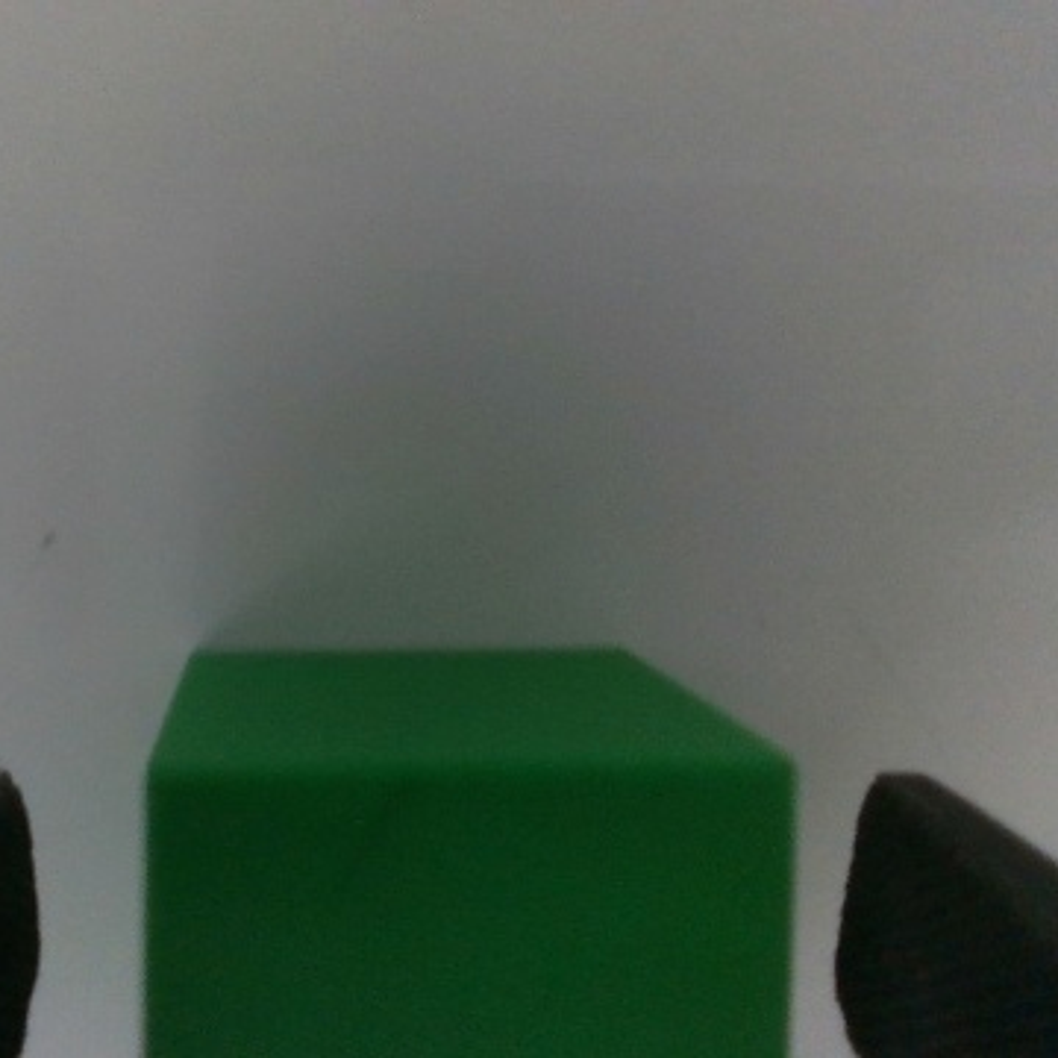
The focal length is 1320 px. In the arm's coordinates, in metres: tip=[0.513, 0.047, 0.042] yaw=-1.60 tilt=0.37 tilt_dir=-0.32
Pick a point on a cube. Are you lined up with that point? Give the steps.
Cube: at (471, 853)
Going straight down, the gripper lands at: (427, 894)
Error right in the picture ≈ 0.004 m
Error up in the picture ≈ 0.004 m
Picture right, in the arm's axes = (cos(yaw), sin(yaw)) = (cos(-1.60), sin(-1.60)) = (-0.029, -1.000)
Picture up, in the arm's axes = (-sin(yaw), cos(yaw)) = (1.000, -0.029)
Move = error right × picture right + error up × picture up = 0.004 × (-0.029, -1.000) + 0.004 × (1.000, -0.029) = (0.004, -0.004) m
Target = tip + move = (0.513, 0.047) + (0.004, -0.004) = (0.517, 0.043) m
Distance to move = √(0.004² + (-0.004)²) = 0.006 m
Lined up (within 0.02 m)? 0.006 < 0.02, so yes
